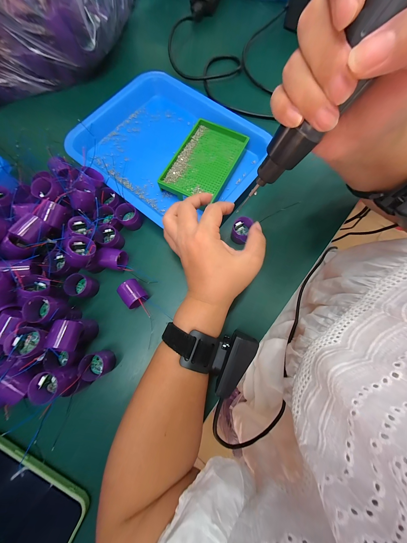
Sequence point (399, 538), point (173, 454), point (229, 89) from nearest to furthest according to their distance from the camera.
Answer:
point (399, 538) < point (173, 454) < point (229, 89)

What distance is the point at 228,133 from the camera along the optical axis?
0.31 meters

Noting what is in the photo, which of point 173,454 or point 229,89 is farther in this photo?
point 229,89

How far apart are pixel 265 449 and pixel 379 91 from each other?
0.34 metres

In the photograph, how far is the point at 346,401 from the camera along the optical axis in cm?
14.3

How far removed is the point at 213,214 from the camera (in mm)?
195

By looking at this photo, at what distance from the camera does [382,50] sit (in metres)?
0.09

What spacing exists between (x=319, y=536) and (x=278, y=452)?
0.11 m

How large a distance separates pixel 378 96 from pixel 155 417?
0.948ft

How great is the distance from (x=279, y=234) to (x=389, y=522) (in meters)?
0.28

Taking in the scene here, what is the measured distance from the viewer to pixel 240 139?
30.5 centimetres

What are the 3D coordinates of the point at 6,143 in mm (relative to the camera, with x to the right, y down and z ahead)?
(-386, -250, 371)

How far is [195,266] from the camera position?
0.654 feet

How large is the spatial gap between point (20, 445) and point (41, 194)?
1.023ft

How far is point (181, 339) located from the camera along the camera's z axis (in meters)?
0.19

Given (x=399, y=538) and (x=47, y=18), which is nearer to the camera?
(x=399, y=538)

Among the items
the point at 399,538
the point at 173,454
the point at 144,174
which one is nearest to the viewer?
the point at 399,538

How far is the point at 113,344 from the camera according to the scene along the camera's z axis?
0.848 feet

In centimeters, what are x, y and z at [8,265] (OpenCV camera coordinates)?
(-23.5, -0.8, 22.8)

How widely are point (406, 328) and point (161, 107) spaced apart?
1.531 ft

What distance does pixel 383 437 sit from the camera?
11.6 cm

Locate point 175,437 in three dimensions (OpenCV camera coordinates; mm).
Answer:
(-25, 149, 170)

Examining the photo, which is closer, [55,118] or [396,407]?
[396,407]
